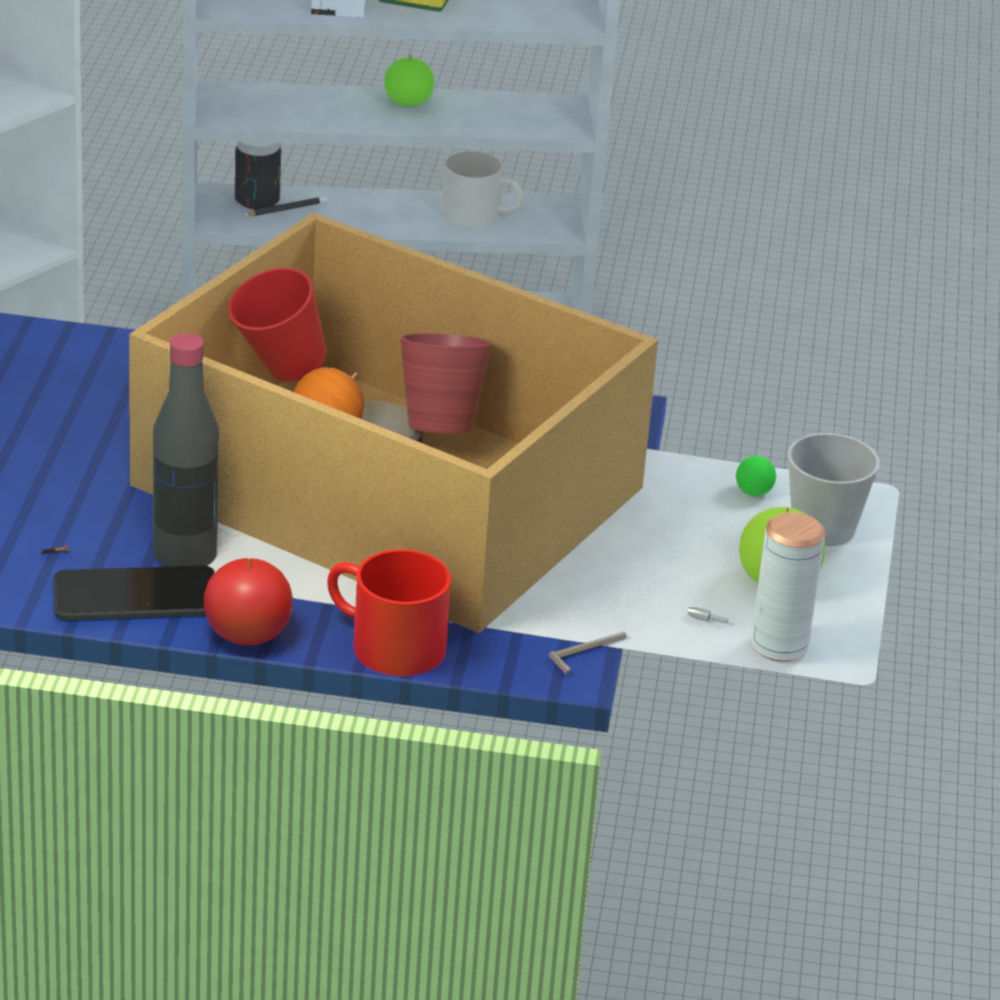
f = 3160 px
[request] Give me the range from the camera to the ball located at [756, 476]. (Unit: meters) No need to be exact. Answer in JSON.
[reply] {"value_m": 3.1}
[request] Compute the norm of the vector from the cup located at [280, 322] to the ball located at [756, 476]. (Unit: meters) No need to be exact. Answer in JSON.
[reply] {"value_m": 0.5}
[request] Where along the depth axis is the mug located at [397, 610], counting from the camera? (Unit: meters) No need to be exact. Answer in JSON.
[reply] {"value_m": 2.8}
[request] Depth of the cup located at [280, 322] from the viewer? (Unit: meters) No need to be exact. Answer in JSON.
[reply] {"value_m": 3.1}
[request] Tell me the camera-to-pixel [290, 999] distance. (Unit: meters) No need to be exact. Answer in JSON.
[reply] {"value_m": 2.6}
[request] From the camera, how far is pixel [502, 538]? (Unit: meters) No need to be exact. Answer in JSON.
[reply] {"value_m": 2.9}
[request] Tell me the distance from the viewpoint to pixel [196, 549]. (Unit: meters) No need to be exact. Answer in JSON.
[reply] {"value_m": 2.9}
